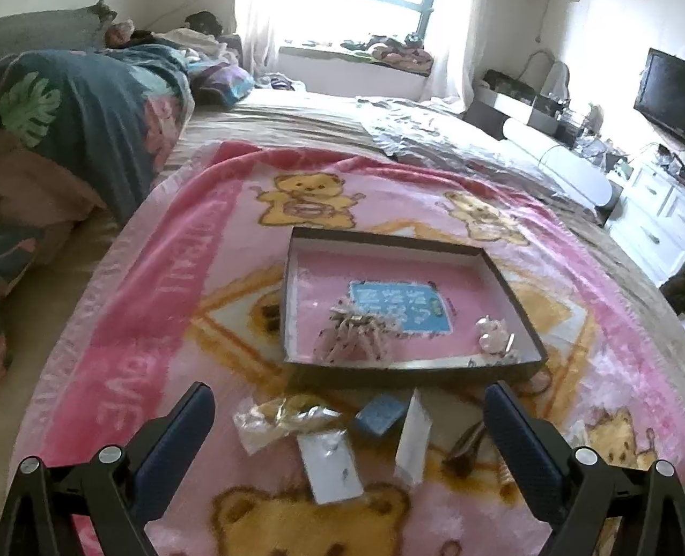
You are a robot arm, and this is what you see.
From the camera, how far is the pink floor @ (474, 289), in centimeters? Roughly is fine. 46 cm
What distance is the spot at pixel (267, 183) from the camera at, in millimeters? 616 mm
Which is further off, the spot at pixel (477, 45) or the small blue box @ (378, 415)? The spot at pixel (477, 45)
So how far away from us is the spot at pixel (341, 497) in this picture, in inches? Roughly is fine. 8 in
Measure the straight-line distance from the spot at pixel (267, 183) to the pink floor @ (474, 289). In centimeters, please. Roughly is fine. 42 cm
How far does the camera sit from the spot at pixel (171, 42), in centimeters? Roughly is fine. 148 cm
